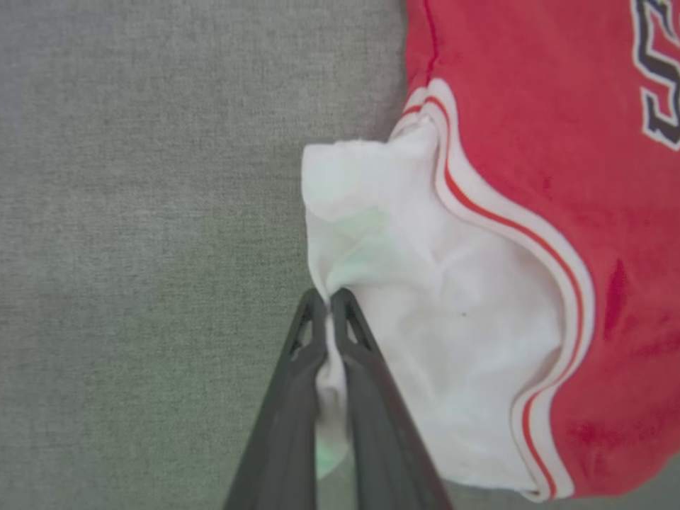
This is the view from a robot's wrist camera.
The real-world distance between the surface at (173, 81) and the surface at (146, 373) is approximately one hundred ten millimetres.
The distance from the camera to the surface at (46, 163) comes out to one hundred twenty-three millimetres.
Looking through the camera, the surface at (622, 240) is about one hundred twenty-three millimetres away.
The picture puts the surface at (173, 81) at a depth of one hundred twenty-five millimetres.
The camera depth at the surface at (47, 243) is one hundred twenty-three millimetres.
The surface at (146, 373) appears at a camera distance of one hundred twenty-seven millimetres.
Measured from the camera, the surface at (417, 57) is one hundred twenty-five millimetres away.
